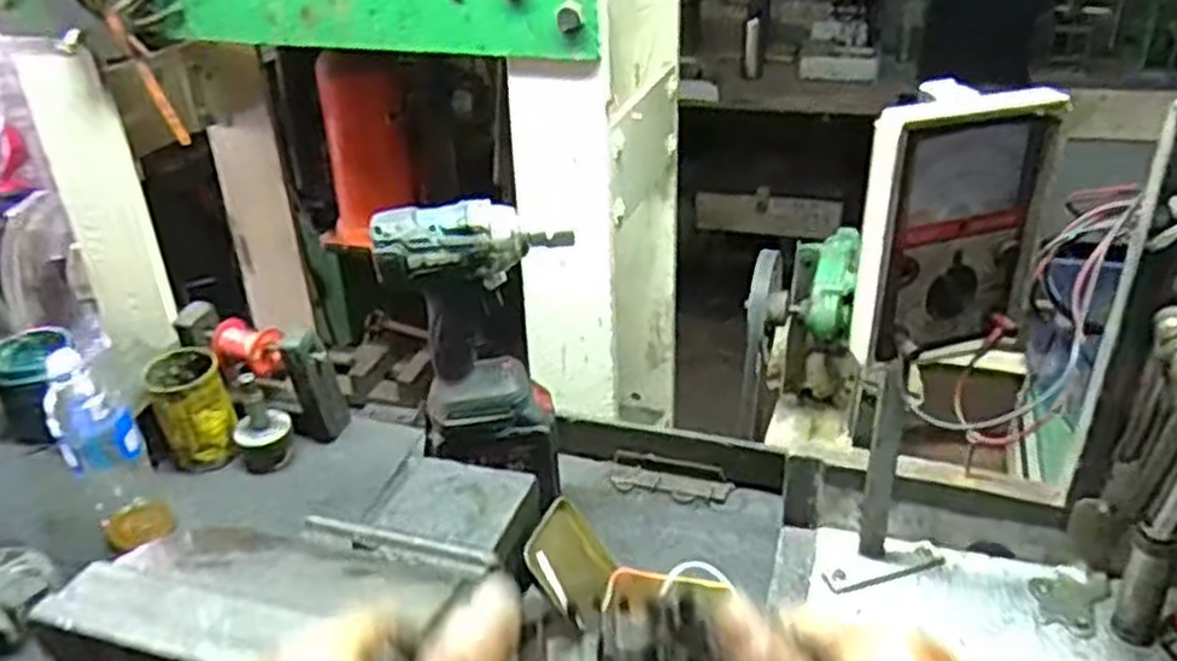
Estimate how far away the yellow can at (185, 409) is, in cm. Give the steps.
Opposite edges: (172, 349), (214, 469)
Actual size ≈ 13.7 cm
Apparent size = √((214 - 172)² + (469 - 349)²) = 127 px
Focal length ≈ 910 px
Depth = focal length · actual size / apparent size = 910 · 13.7 / 127 = 98.2 cm
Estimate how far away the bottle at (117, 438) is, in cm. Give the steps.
Opposite edges: (57, 350), (148, 542)
Actual size ≈ 20.0 cm
Apparent size = √((148 - 57)² + (542 - 350)²) = 212 px
Depth = focal length · actual size / apparent size = 910 · 20.0 / 212 = 85.8 cm
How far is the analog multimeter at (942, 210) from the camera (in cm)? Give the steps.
Opposite edges: (926, 82), (889, 361)
Actual size ≈ 18.7 cm
Apparent size = √((926 - 889)² + (361 - 82)²) = 281 px
Depth = focal length · actual size / apparent size = 910 · 18.7 / 281 = 60.6 cm
